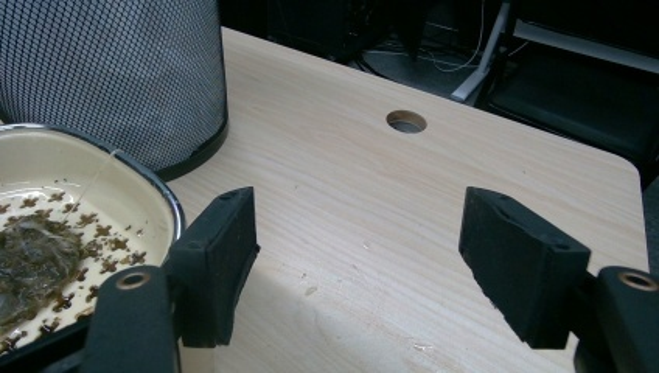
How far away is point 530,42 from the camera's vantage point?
5.224 feet

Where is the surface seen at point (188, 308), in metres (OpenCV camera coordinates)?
(-0.028, 0.025, 0.068)

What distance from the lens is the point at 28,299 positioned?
12.5 cm

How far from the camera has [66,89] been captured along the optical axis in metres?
0.243

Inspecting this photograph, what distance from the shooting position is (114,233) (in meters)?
0.151

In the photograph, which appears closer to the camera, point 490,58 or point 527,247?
point 527,247

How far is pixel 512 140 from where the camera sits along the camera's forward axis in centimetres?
39.5

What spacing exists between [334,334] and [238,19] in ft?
5.914

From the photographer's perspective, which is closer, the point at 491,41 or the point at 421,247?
the point at 421,247

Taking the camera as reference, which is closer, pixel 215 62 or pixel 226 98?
pixel 215 62

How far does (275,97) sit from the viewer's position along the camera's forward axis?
1.428 ft

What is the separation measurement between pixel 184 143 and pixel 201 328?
0.275 metres

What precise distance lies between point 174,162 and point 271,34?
1.739 meters

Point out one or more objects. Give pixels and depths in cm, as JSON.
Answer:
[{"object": "bowl", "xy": [146, 187], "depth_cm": 14.0}, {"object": "tea bag", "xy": [31, 258], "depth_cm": 13.2}]

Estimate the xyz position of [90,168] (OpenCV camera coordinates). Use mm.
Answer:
(-113, -8, 159)

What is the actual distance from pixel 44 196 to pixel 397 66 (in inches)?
75.49

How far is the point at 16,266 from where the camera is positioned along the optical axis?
0.427ft

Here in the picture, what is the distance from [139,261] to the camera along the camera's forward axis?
0.465ft
